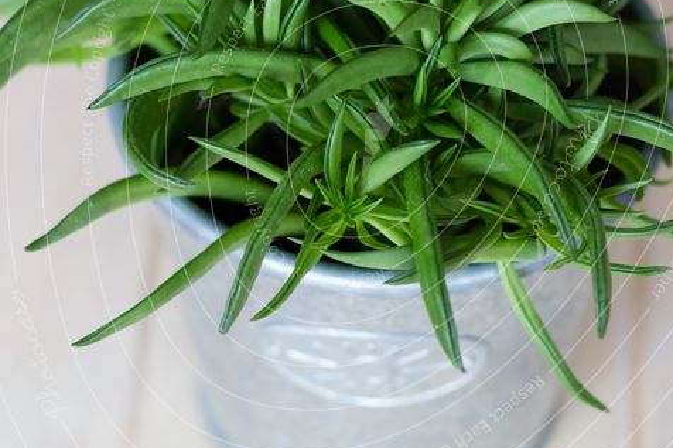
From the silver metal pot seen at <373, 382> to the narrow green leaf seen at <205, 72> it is 10.3 centimeters.
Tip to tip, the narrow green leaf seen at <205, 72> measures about 4.9 centimeters.
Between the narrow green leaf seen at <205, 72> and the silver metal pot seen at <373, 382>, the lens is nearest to the narrow green leaf.
